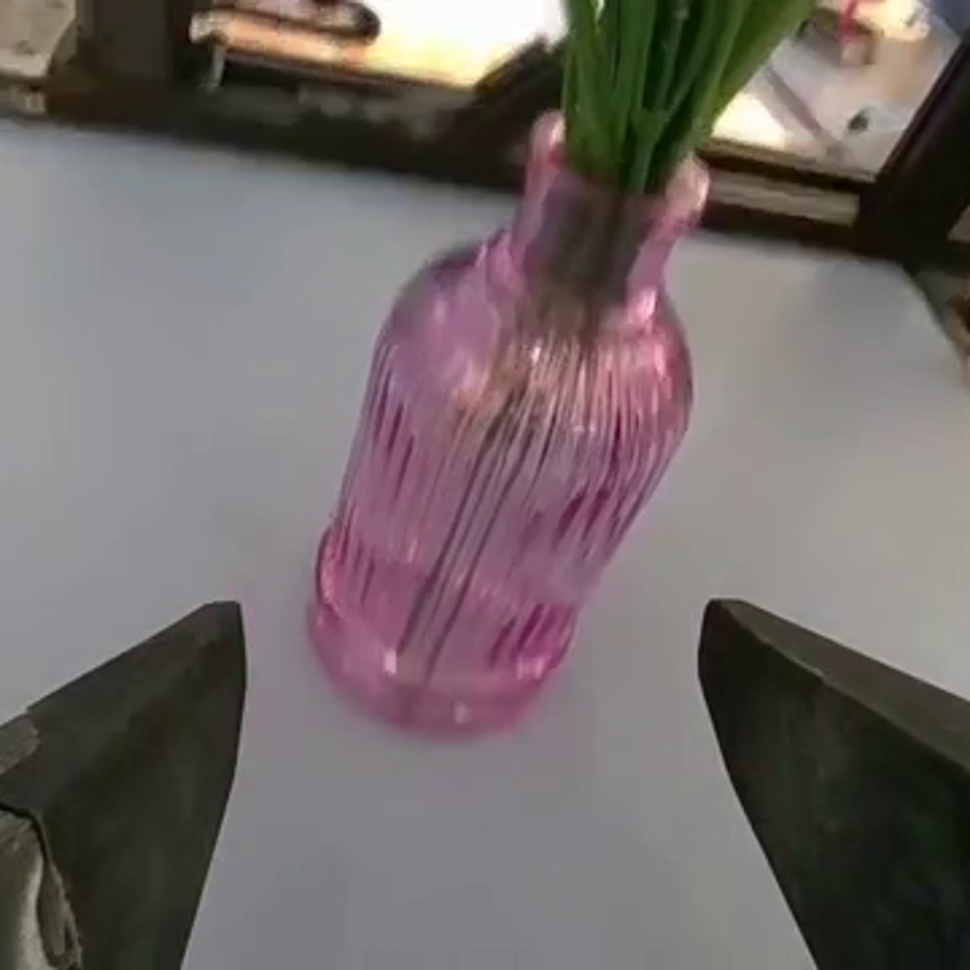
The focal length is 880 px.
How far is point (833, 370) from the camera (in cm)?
35.5
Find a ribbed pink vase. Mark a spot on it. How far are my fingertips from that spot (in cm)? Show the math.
Where the fingertips would meet: at (475, 646), depth ≈ 11.0 cm
Ribbed pink vase: at (526, 408), depth ≈ 14.3 cm
Forward = object depth - fingertip depth = 14.3 - 11.0 = 3.3 cm
Right of the fingertips ≈ 1.2 cm
Down from the fingertips ≈ -3.3 cm
Total distance = sqrt(forward^2 + right^2 + down^2) = sqrt(3.3^2 + 1.2^2 + (-3.3)^2) = 4.8 cm
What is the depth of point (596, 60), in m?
0.109
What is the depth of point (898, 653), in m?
0.257
